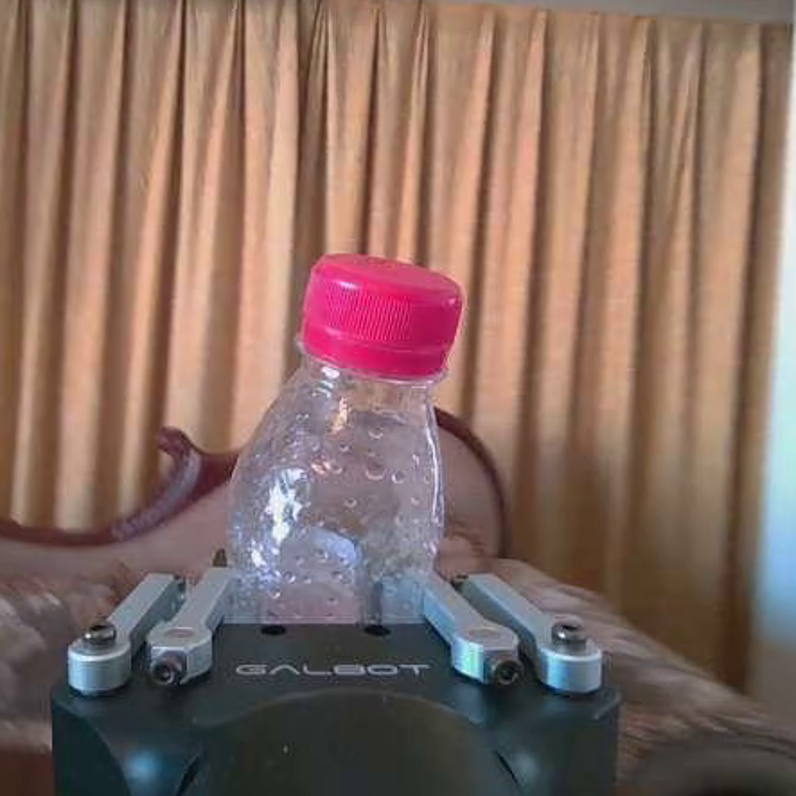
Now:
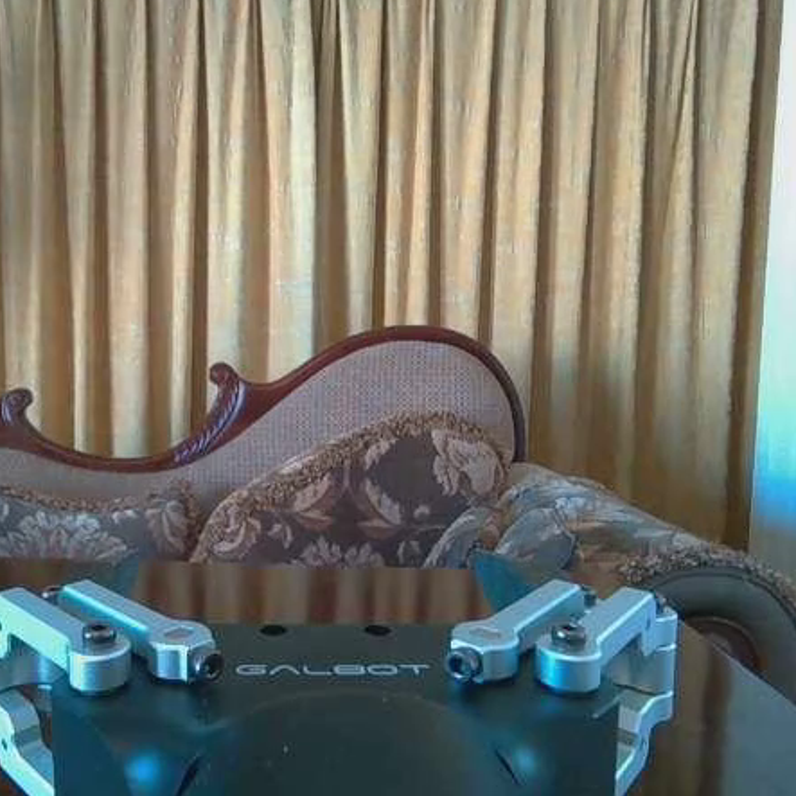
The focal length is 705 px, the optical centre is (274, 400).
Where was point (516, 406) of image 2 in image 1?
[500, 492]
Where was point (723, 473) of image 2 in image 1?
[719, 575]
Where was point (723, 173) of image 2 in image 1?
[723, 253]
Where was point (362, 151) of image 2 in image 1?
[344, 208]
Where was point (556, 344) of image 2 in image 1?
[543, 424]
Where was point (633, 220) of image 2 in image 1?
[629, 296]
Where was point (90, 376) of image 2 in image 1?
[36, 431]
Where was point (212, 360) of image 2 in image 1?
[168, 423]
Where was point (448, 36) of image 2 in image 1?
[440, 95]
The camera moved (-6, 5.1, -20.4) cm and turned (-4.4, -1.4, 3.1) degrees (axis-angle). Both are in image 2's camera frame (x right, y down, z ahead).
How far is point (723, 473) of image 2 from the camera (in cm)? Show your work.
Same point in image 1: (719, 575)
Lens distortion: small
With the camera's turn undone = (719, 575) rotated by (4.4, 1.4, -3.1) degrees = (744, 496)
Disparity in y = 496 - 473 = 23 px
Pixels from centre = 496 - 400 = 96 px
Depth = (focal length * move down - pixels from centre * move ahead) / disparity = (705 * 5.1 - 96 * (-20.4)) / 23 = (3595.5 - (-1958.4)) / 23 = 5553.9 / 23 = 241.5 cm
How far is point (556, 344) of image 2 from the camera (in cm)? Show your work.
Same point in image 1: (543, 424)
Lens distortion: small
With the camera's turn undone = (543, 424) rotated by (4.4, 1.4, -3.1) degrees = (563, 355)
Disparity in y = 355 - 344 = 11 px
Pixels from centre = 355 - 400 = -45 px
Depth = (focal length * move down - pixels from centre * move ahead) / disparity = (705 * 5.1 - (-45) * (-20.4)) / 11 = (3595.5 - 918) / 11 = 2677.5 / 11 = 243.4 cm
